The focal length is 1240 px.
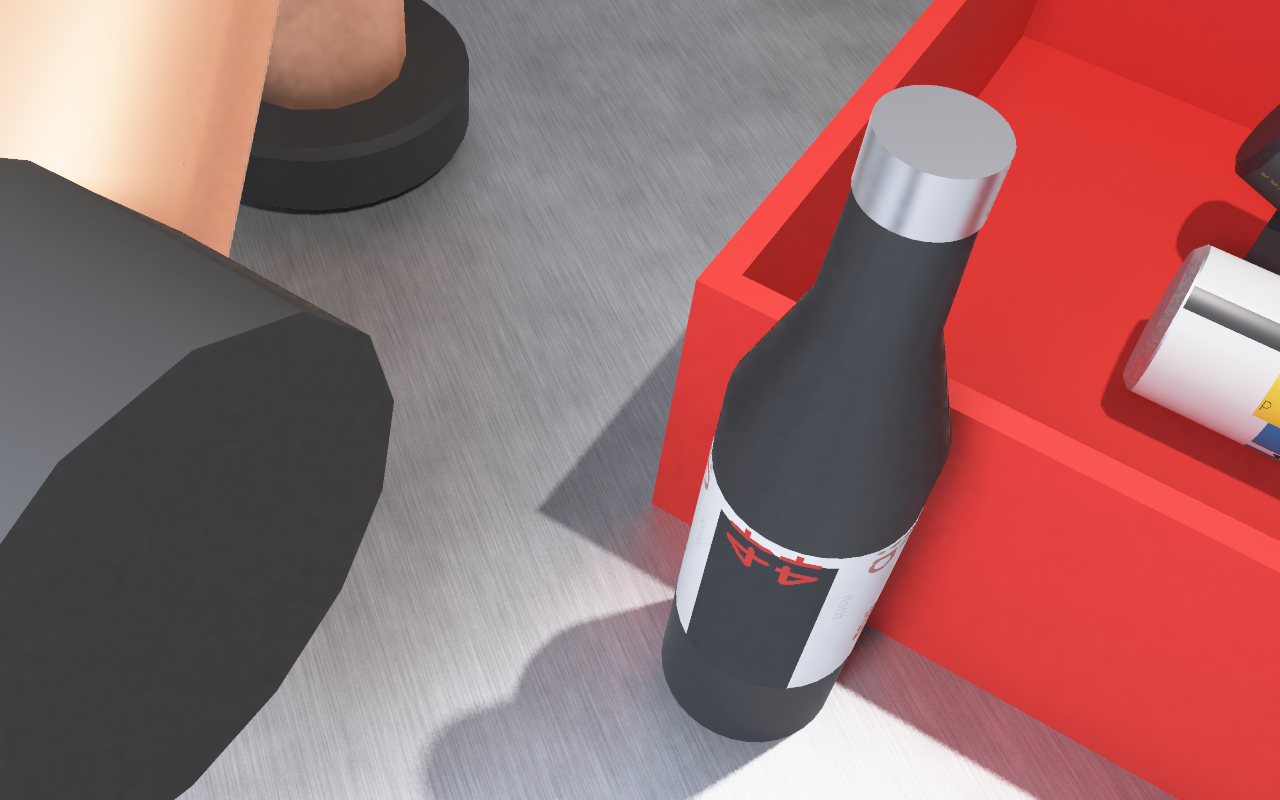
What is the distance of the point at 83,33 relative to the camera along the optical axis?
22.3 cm

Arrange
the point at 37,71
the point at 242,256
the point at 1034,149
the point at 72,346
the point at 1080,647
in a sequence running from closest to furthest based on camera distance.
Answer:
the point at 72,346
the point at 37,71
the point at 1080,647
the point at 242,256
the point at 1034,149

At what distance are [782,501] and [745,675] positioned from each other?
8.9 centimetres

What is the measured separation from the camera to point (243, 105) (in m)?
0.258

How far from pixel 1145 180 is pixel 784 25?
206 mm

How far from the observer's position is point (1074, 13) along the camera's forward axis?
66.6 centimetres

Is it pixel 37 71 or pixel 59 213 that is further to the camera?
pixel 37 71

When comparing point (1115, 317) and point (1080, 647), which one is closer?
point (1080, 647)

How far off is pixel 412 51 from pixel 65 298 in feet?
1.382

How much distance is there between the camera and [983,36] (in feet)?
1.869

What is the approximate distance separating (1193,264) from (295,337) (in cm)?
40.0

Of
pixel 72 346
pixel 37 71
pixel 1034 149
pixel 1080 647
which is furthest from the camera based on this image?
pixel 1034 149

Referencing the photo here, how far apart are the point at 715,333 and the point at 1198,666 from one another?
0.175 metres

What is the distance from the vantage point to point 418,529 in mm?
449

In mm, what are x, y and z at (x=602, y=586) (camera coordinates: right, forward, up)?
(-13, 442, -67)

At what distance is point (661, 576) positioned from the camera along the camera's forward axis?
447 mm

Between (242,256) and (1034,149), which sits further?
(1034,149)

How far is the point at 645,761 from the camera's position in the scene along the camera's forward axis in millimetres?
403

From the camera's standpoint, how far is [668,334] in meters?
0.523

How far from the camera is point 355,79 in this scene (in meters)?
0.533

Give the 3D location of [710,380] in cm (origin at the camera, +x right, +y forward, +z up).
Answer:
(2.3, 40.2, 0.6)

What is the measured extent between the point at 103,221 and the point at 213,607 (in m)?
0.067

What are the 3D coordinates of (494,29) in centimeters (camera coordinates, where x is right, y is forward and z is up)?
(-7.6, 64.6, 19.3)
